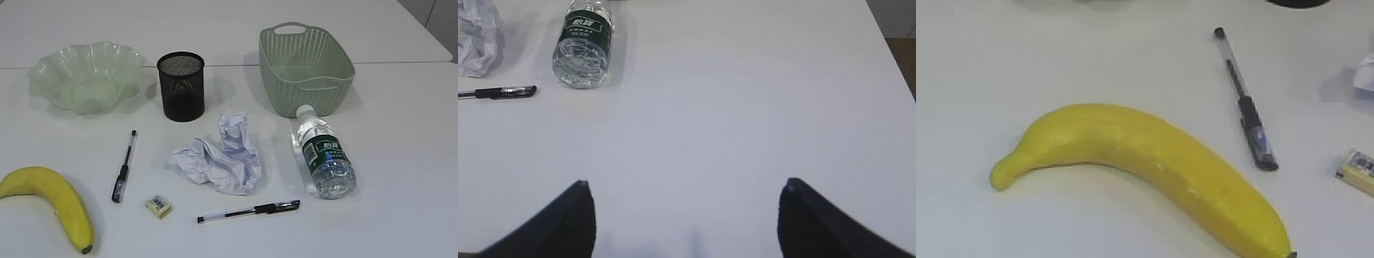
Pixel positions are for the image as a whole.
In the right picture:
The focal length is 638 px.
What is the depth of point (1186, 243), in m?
0.405
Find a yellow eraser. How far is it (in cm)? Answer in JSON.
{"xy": [1368, 172], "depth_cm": 42.8}
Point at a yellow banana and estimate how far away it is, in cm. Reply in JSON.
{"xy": [1157, 167], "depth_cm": 40.8}
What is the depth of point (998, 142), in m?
0.456
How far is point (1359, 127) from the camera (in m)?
0.469
